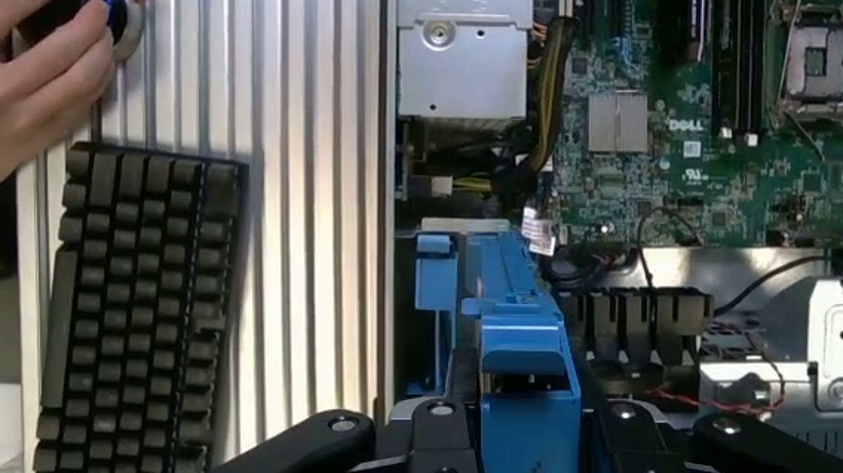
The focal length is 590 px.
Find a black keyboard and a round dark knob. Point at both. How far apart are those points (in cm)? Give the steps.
Black keyboard: pixel (134, 328), depth ≈ 41.9 cm
Round dark knob: pixel (58, 9), depth ≈ 39.1 cm
Gap across the image ≈ 22.5 cm
Depth gap = 41.9 - 39.1 = 2.8 cm
Straight-line distance = √(gap across the image² + depth gap²) = √(22.5² + 2.8²) = 22.7 cm
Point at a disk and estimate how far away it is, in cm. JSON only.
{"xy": [527, 418], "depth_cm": 11.4}
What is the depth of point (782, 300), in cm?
39.7
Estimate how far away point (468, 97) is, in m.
0.288
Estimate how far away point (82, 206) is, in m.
0.412
